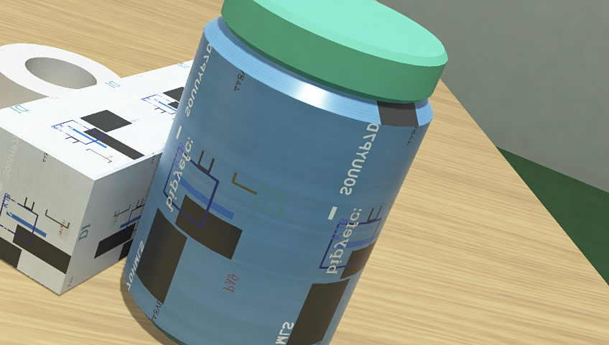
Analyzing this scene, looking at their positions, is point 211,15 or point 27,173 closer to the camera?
point 27,173

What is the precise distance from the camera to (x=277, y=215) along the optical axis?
26.3 cm

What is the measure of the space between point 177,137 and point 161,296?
0.163ft

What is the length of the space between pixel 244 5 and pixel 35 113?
87 mm

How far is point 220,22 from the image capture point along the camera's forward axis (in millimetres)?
276

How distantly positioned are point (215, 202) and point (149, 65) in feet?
0.865

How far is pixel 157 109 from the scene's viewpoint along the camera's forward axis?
0.340 m

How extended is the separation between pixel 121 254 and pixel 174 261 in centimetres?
4.9

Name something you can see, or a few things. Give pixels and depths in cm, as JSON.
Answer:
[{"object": "jar", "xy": [281, 169], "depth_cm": 25.8}]

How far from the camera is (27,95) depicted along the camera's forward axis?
1.243 feet

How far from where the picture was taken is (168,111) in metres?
0.343

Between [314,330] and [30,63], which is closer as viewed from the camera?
[314,330]

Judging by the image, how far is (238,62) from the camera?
257 millimetres

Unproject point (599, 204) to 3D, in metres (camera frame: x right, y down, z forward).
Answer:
(1.150, 0.125, 3.559)

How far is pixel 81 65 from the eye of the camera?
42.3cm

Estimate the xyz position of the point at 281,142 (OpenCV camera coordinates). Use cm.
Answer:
(-0.7, -0.8, 25.5)

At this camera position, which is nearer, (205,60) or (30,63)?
(205,60)

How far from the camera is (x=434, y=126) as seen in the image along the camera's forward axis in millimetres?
608
